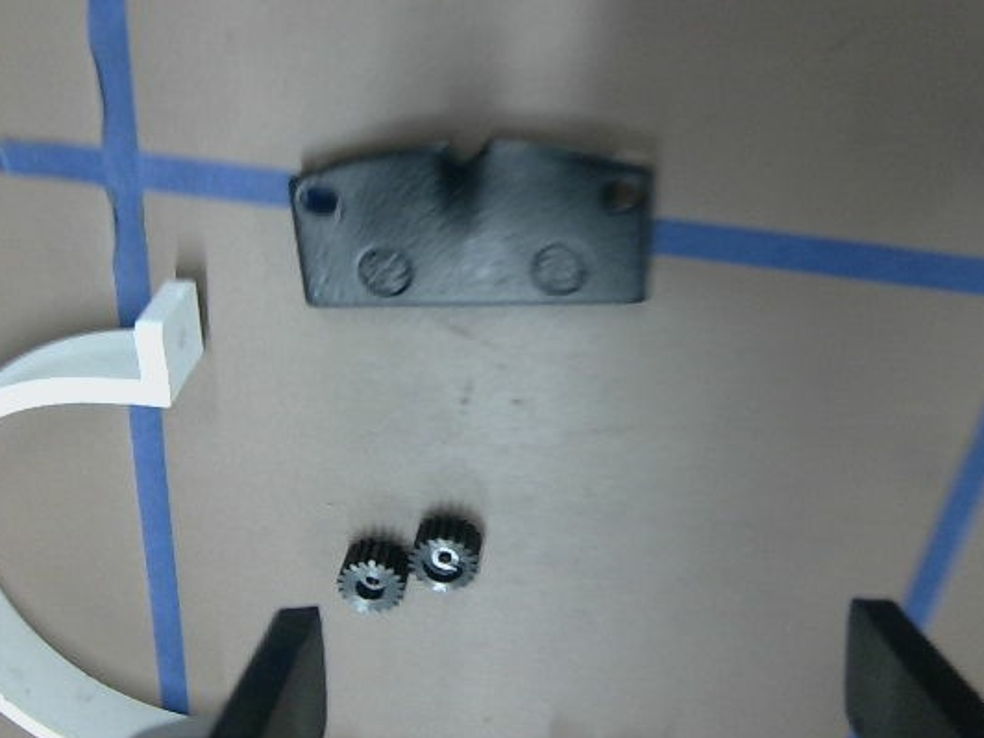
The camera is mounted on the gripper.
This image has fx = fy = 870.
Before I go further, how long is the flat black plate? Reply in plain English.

80 millimeters end to end.

